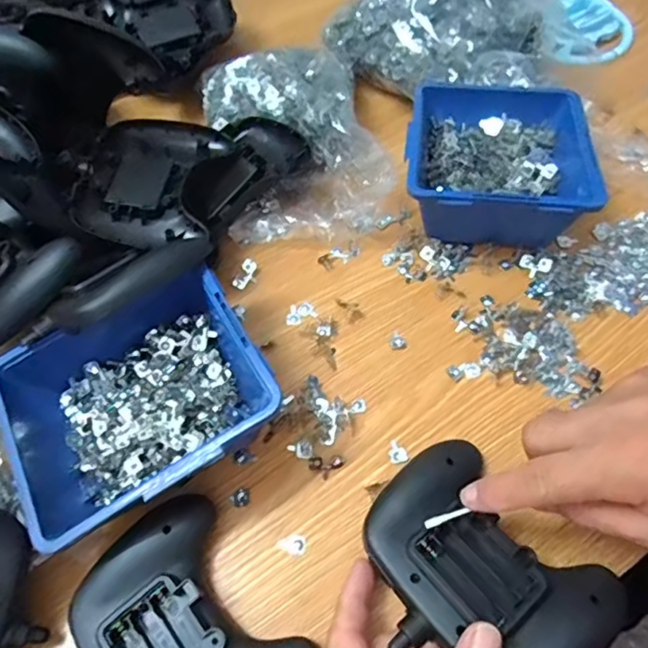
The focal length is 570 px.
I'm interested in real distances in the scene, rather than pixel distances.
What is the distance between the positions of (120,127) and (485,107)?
0.277 metres

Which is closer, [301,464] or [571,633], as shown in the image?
[571,633]

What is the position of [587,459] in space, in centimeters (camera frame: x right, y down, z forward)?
(10.7, 5.5, 23.2)

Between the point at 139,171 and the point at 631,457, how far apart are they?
346 millimetres

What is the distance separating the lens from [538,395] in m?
0.349

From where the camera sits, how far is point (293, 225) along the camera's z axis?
1.358 ft

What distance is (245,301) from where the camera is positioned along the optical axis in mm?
398

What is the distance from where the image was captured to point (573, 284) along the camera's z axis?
0.388 meters

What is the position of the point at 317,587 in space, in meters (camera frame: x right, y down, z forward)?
(-0.004, 0.138, 0.298)

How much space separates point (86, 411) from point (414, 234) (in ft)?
0.819

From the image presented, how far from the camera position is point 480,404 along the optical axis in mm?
351

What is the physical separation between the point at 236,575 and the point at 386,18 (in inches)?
16.14

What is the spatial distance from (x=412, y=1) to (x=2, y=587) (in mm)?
464

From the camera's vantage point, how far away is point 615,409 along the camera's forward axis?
0.238 metres

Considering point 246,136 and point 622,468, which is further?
point 246,136

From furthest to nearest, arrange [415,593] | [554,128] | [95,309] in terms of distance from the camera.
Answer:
[554,128], [95,309], [415,593]

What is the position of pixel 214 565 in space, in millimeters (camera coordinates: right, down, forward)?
(-59, 131, 309)

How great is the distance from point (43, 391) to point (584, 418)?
0.302 metres

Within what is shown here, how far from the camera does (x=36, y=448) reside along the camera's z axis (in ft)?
1.033

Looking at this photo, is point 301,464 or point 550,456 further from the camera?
point 301,464

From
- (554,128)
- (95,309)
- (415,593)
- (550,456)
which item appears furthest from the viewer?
(554,128)

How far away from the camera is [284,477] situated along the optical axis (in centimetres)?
33.3

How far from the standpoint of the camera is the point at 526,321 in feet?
1.232
